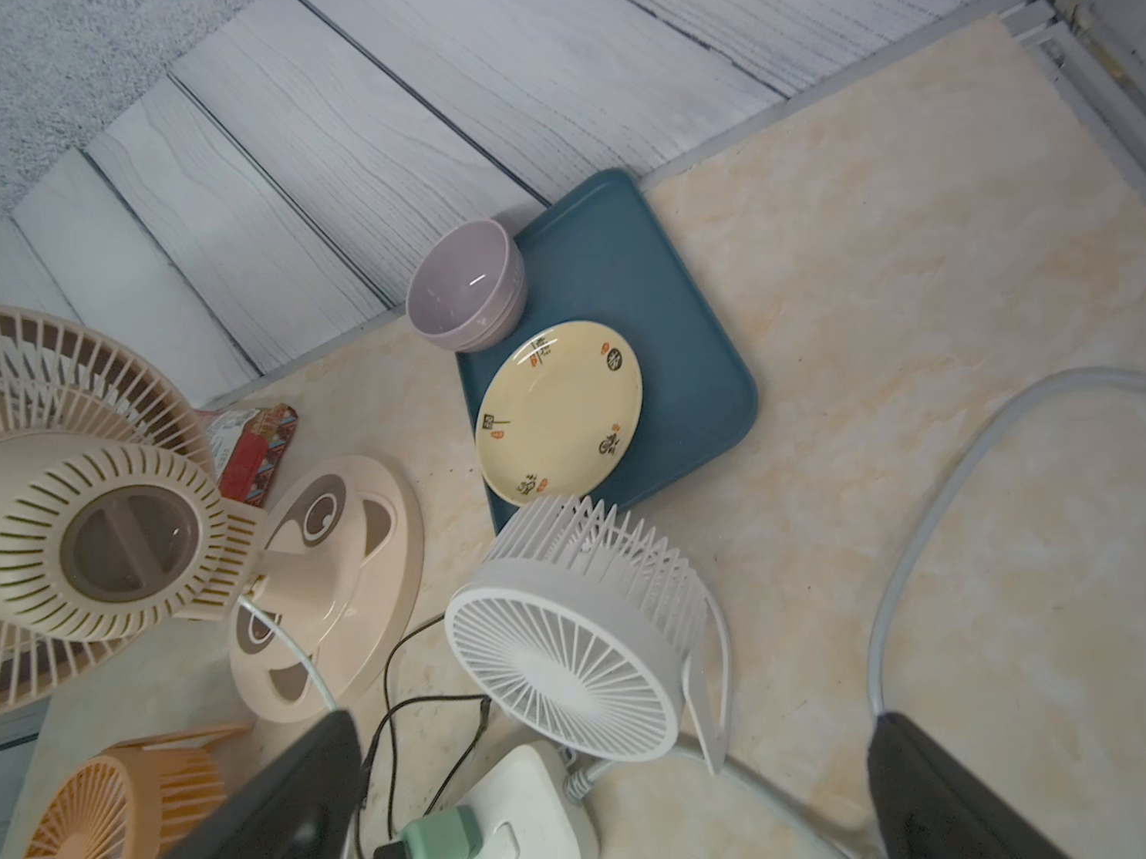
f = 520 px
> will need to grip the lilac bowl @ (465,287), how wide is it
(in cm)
11.5 cm
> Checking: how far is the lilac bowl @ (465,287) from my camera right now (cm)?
48.6 cm
